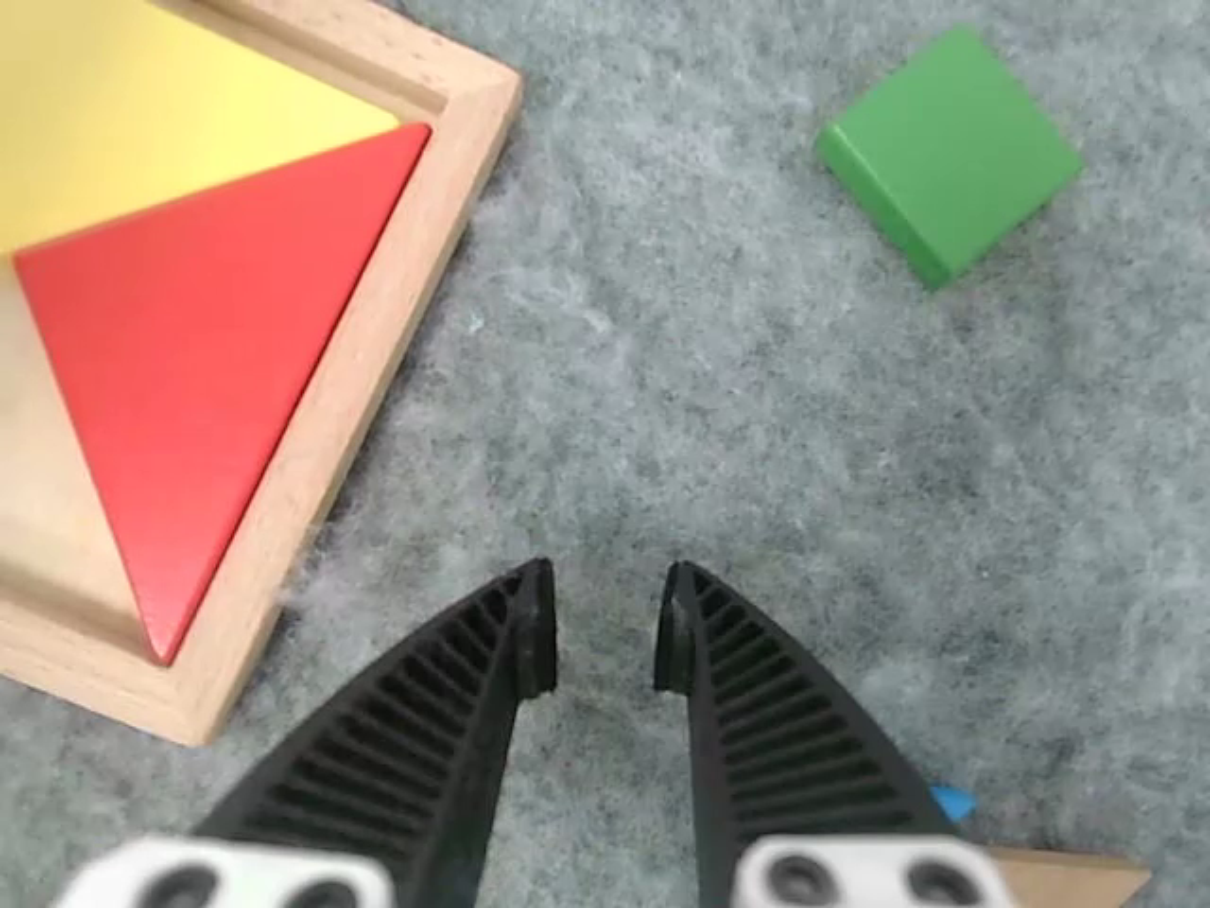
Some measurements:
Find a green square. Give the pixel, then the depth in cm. (946, 154), 15.5 cm
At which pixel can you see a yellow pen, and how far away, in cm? Yellow pen not found
